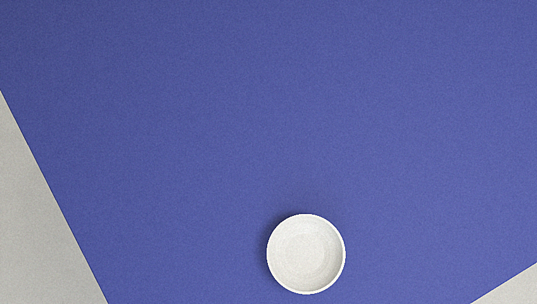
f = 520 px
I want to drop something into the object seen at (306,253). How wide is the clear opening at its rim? 9.3 cm
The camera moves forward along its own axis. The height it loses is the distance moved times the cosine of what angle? 10°
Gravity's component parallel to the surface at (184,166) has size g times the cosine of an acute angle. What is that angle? 90°
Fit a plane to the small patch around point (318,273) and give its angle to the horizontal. 33°
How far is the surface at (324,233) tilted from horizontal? 39°
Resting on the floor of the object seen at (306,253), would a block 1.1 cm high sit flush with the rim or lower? yes
